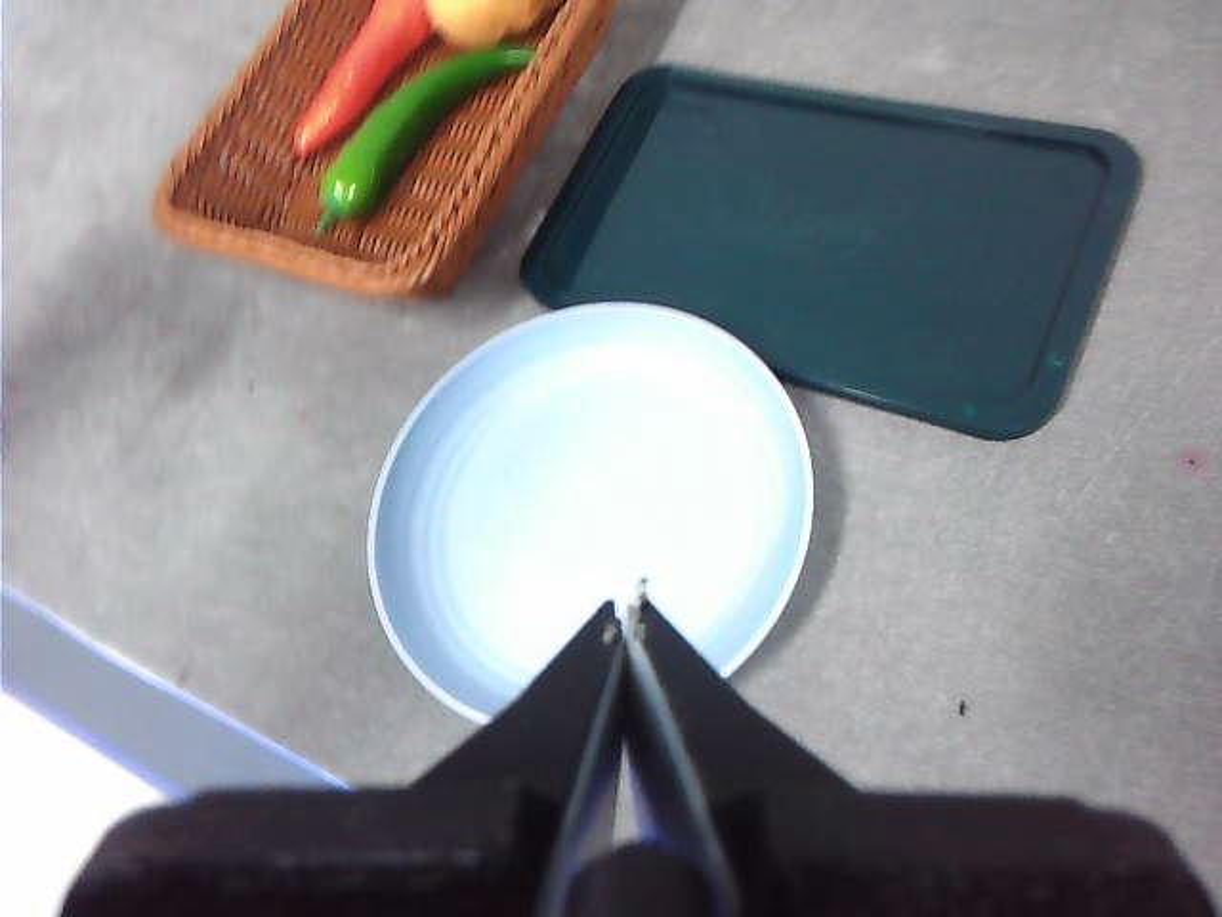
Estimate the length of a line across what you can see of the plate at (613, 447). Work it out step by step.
Physical size ≈ 19.7 cm
Opposite edges: (367, 545), (808, 460)
Size in pixels = √((808 − 367)² + (545 − 460)²) = 449 px
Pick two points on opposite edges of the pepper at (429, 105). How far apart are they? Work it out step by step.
Physical size ≈ 13.7 cm
Opposite edges: (323, 208), (490, 48)
Size in pixels = √((490 − 323)² + (208 − 48)²) = 231 px
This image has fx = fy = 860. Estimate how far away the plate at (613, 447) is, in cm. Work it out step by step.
Depth = focal length × physical size / size in pixels = 860 × 19.7 / 449 = 37.7 cm
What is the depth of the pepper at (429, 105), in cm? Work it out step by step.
Depth = focal length × physical size / size in pixels = 860 × 13.7 / 231 = 51.0 cm
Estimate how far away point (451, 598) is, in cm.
39.6
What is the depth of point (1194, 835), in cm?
28.9
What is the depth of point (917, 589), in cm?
34.5
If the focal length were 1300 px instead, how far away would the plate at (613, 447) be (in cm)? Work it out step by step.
Depth = focal length × physical size / size in pixels = 1300 × 19.7 / 449 = 57.0 cm
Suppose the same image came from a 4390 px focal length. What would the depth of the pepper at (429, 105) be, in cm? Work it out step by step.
Depth = focal length × physical size / size in pixels = 4390 × 13.7 / 231 = 260.4 cm
